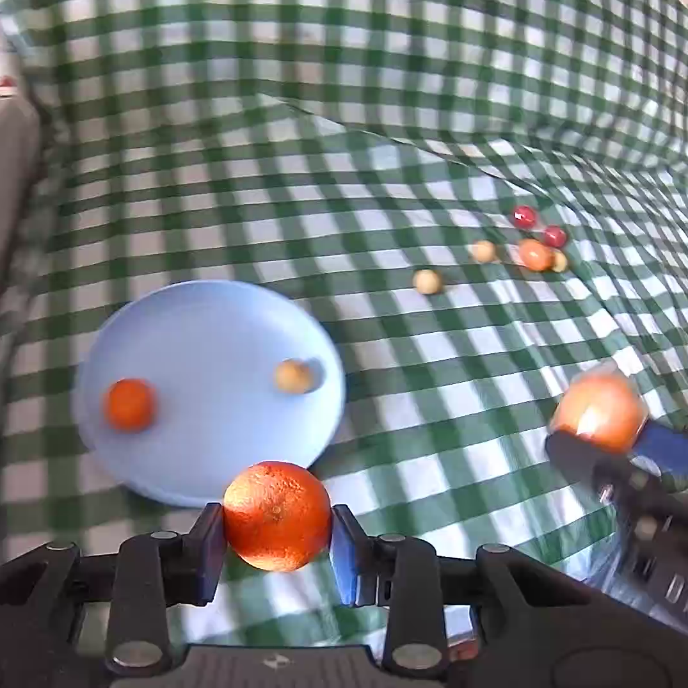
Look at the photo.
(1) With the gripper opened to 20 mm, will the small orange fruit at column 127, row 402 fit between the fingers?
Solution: No.
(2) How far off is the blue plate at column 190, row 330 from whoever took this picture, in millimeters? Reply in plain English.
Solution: The estimated depth of the blue plate at column 190, row 330 from the camera is 390 mm.
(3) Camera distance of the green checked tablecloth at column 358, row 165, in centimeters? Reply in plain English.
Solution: From the viewpoint of this photo, the green checked tablecloth at column 358, row 165 is 55.0 cm away.
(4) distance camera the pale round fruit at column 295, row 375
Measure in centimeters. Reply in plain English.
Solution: From where the picture was taken, the pale round fruit at column 295, row 375 is about 35.8 cm away.
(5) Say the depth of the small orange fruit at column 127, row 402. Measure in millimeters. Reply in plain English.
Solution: The z-distance from the camera to the small orange fruit at column 127, row 402 is 325 mm.
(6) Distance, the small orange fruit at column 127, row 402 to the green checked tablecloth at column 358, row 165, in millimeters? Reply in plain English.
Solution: The small orange fruit at column 127, row 402 and the green checked tablecloth at column 358, row 165 sit about 428 mm from each other.
